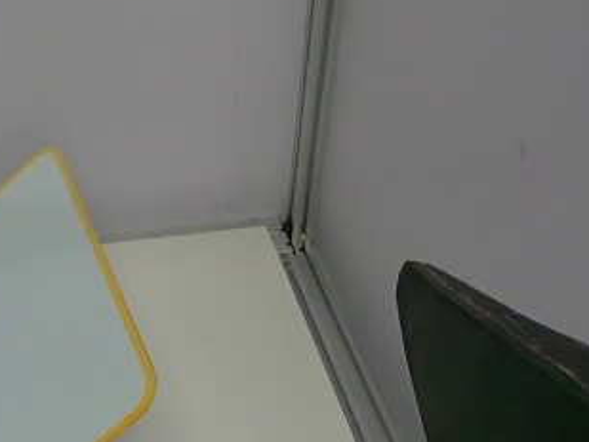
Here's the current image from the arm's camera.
**Camera-to-side rail located at (366,412) range (millimetres)?**
774

**Taking pixel (40,286) as the closer one, how much farther is pixel (347,86) (millimetres)?**
204

**What is the depth value of pixel (96,288) (millimetres)?**
588

**Estimate the distance from the camera to pixel (275,252). Use millimetres.**
932

**Check whether the distance from the camera to pixel (149,200) is below 490 millimetres.**
No

**How far is pixel (258,14) from me, looking through this camera (millimetres)?**
836

